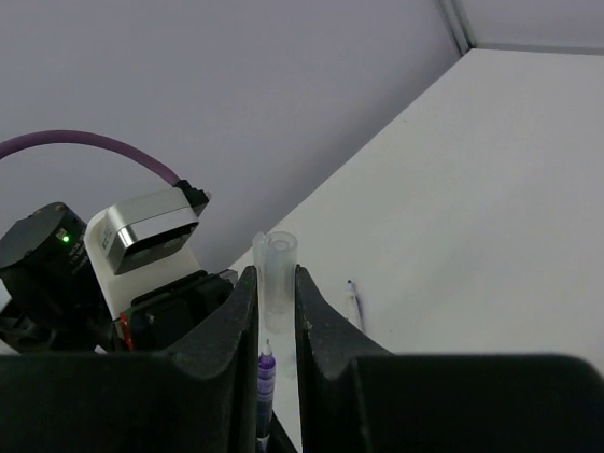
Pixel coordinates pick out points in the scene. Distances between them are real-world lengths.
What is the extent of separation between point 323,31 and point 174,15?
251mm

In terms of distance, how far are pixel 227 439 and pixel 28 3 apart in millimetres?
687

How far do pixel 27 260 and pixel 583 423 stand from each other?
10.97 inches

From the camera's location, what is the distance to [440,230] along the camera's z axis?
54.7 centimetres

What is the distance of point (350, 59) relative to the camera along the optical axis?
0.762m

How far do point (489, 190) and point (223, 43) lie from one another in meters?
0.457

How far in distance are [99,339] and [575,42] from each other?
2.479 feet

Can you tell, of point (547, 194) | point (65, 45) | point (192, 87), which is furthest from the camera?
point (192, 87)

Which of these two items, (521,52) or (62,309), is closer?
(62,309)

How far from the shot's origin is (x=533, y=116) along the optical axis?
58.9 cm

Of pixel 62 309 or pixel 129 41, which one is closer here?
pixel 62 309

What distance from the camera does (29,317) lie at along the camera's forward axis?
280mm

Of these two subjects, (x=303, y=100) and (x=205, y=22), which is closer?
(x=205, y=22)

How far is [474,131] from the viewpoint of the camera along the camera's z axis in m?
0.637

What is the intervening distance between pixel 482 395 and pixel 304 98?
764 mm

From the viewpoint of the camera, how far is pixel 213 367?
68 mm

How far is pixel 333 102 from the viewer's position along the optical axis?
0.784 meters

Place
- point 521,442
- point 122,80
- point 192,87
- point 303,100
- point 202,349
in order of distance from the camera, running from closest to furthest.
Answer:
1. point 521,442
2. point 202,349
3. point 122,80
4. point 192,87
5. point 303,100

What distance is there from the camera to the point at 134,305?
8.83 inches

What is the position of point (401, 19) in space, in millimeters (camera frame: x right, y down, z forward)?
(181, -379, 769)

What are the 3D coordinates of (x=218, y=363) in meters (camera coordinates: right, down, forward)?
(-0.014, 0.023, 0.071)

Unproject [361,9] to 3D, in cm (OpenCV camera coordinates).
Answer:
(10.3, -38.1, 73.1)

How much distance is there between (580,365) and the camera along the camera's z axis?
3.6 cm
